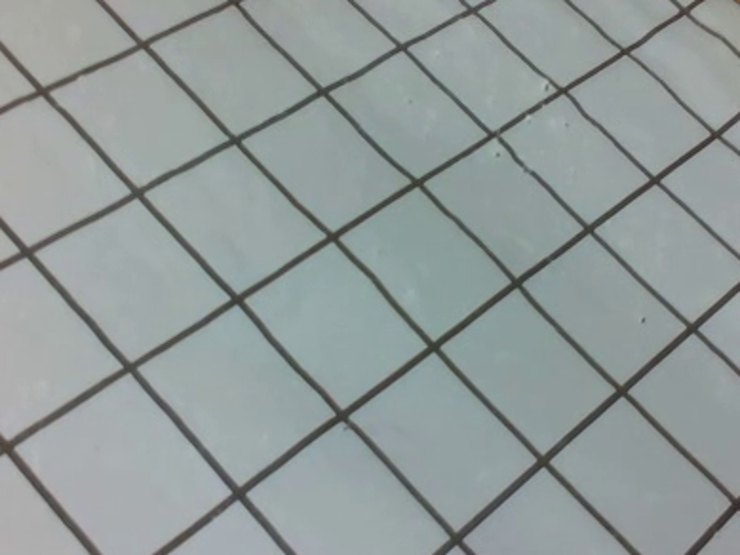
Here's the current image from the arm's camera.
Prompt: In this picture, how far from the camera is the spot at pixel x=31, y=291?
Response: 0.329 m

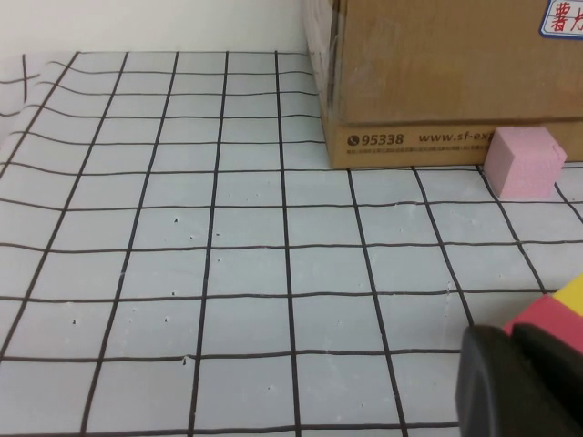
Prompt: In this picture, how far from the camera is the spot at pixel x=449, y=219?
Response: 0.381 m

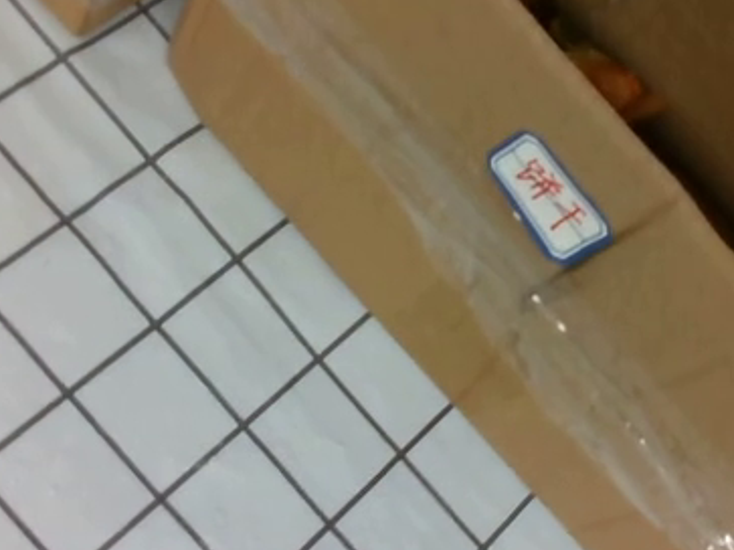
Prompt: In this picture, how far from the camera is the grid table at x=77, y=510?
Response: 0.408 m

